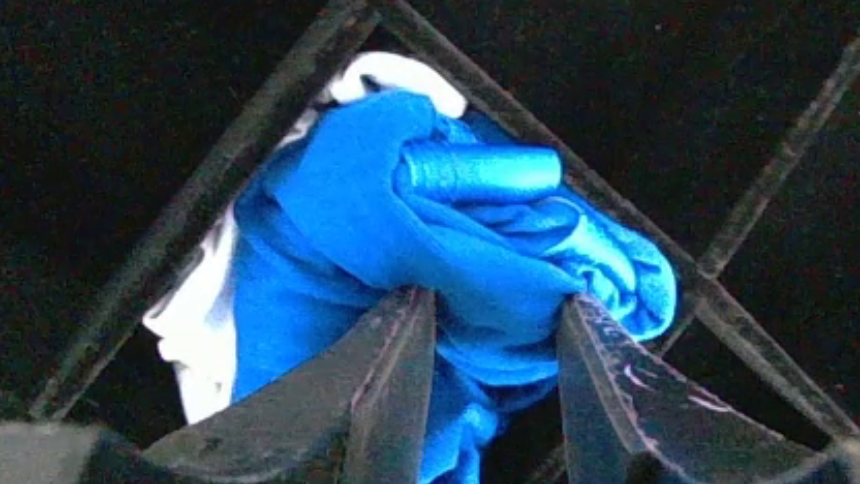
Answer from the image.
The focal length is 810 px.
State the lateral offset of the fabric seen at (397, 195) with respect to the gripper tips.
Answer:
0.013 meters left
